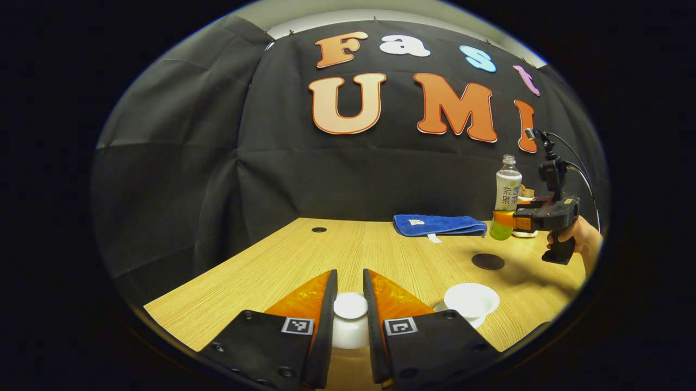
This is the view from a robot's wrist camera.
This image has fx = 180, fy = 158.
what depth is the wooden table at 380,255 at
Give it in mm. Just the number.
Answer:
433
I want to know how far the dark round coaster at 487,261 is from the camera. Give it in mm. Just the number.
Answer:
320
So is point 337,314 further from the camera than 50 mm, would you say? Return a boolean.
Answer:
True
